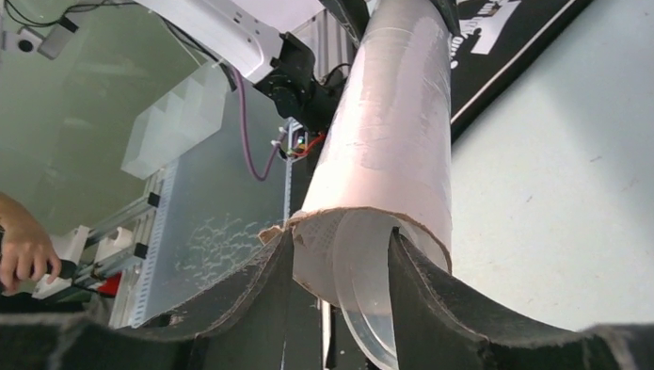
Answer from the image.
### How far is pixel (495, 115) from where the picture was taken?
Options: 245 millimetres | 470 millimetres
470 millimetres

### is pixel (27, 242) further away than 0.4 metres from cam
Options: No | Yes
Yes

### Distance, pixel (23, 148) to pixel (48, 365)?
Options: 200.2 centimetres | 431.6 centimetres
200.2 centimetres

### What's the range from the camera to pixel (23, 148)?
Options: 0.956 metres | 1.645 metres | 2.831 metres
1.645 metres

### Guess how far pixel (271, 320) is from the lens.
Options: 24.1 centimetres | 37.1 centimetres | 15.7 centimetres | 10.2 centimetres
10.2 centimetres

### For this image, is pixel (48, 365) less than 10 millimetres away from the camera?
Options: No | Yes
No

